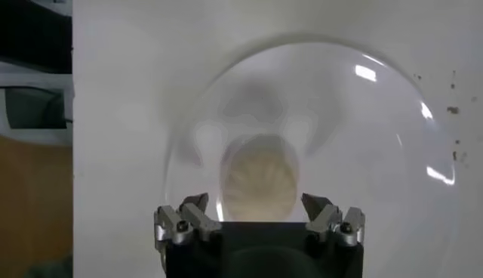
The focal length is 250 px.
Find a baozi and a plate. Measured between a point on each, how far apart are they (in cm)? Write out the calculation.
Baozi: pixel (260, 177), depth ~ 27.1 cm
Plate: pixel (363, 135), depth ~ 28.0 cm
Offset in the image plane ~ 12.6 cm
Depth offset = 28.0 - 27.1 = 0.9 cm
Distance = sqrt(offset in the image plane**2 + depth offset**2) = sqrt(12.6**2 + 0.9**2) = 12.6 cm
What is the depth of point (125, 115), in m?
0.263
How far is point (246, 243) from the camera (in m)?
0.142
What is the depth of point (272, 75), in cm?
25.6
